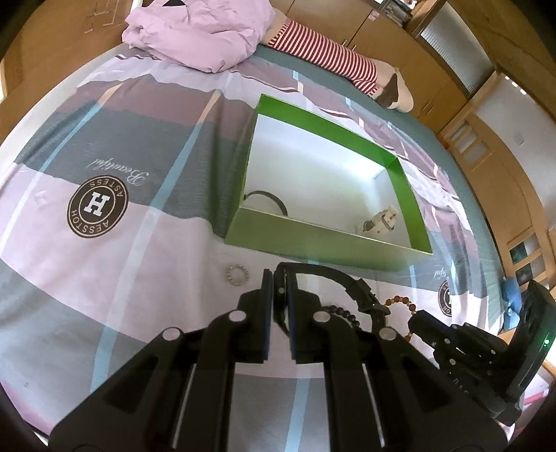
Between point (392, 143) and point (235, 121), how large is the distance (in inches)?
20.59

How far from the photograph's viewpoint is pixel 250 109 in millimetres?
366

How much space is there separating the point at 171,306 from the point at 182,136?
0.230 m

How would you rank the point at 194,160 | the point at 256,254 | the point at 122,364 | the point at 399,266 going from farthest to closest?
the point at 399,266
the point at 194,160
the point at 256,254
the point at 122,364

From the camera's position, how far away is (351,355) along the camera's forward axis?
0.182 ft

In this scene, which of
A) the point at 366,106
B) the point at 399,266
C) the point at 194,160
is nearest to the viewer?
the point at 194,160

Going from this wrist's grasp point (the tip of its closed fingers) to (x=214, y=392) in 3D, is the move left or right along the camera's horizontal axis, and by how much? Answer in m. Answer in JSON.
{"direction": "left", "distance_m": 0.017}

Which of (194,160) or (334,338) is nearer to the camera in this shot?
(334,338)

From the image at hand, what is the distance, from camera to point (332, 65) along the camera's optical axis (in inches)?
30.41

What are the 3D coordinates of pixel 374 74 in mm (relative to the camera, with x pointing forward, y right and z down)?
(783, 469, -711)

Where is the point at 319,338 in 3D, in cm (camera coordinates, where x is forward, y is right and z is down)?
(7.0, 1.5, 4.4)

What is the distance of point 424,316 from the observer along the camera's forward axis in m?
0.161

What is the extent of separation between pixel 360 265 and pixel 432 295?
213mm

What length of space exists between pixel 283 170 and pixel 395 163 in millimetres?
224

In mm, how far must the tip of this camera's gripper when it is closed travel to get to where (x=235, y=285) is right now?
90

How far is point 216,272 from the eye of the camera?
203 mm

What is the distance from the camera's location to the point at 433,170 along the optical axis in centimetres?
66.3

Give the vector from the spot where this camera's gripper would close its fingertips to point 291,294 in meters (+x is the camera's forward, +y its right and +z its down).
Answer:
(-0.036, 0.006, -0.001)

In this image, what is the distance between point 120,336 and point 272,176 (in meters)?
0.270

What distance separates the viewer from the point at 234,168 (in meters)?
0.278

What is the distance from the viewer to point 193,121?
29.3 centimetres

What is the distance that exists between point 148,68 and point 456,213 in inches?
40.68

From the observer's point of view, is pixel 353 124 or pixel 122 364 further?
pixel 353 124

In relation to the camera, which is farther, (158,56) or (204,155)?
(158,56)

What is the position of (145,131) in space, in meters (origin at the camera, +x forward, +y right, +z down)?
(0.249, -0.193, -0.131)

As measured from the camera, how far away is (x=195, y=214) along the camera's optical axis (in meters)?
0.210

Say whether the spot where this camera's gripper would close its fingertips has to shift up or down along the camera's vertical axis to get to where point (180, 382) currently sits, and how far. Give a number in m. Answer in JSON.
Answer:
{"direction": "down", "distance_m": 0.016}
